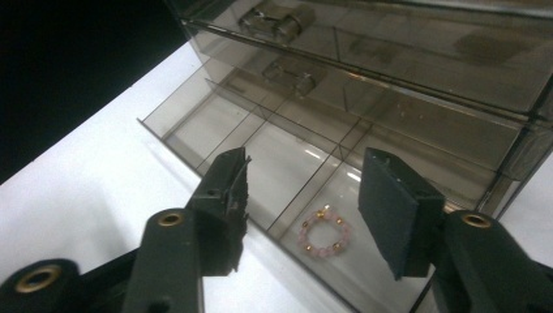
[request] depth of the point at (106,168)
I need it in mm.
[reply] ~252 mm.
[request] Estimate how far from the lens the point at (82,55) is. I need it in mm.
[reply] ~298 mm.
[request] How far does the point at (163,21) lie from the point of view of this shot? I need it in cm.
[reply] ~33.1 cm.
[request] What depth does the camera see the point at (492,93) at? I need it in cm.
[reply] ~9.0 cm.
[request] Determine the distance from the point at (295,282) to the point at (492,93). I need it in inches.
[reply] ~4.7 in.
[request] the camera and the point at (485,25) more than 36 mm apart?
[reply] Yep.
